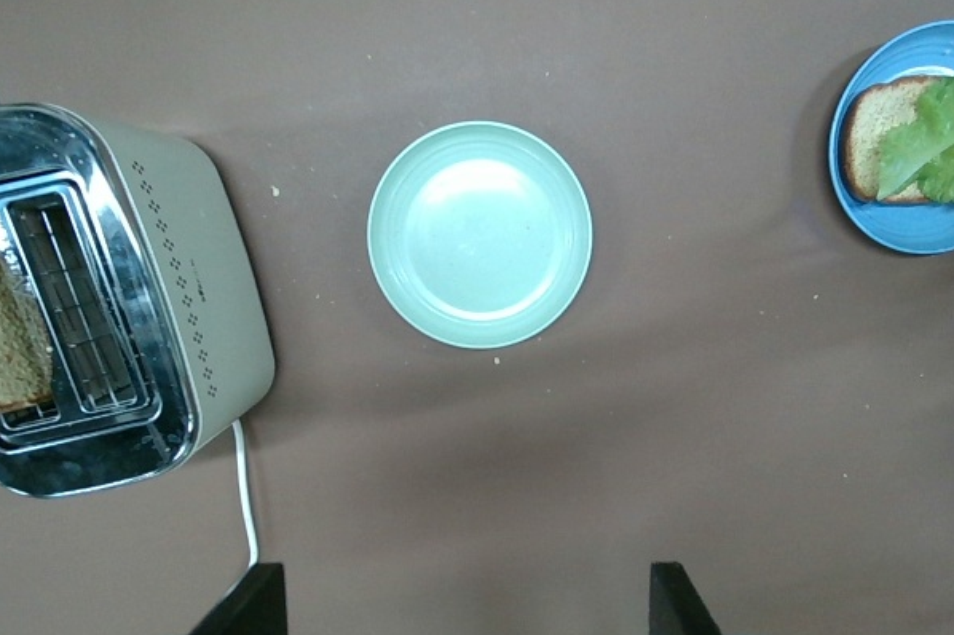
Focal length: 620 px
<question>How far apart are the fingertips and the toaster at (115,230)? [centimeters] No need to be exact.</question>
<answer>35 cm from the fingertips.</answer>
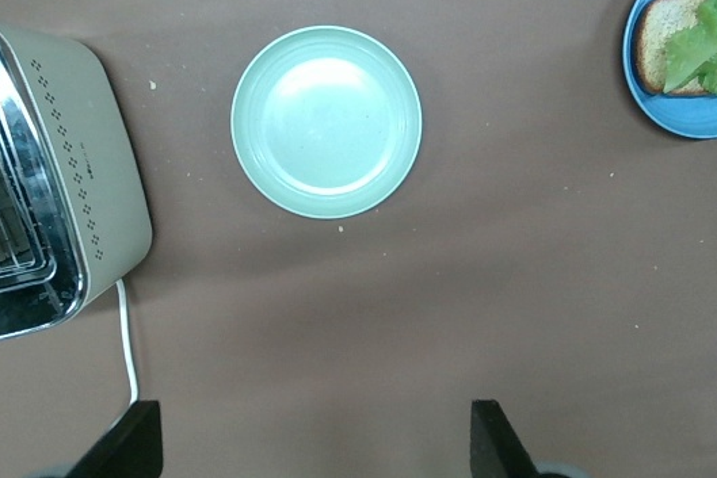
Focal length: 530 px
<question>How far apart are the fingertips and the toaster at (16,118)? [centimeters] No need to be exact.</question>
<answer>35 cm from the fingertips.</answer>
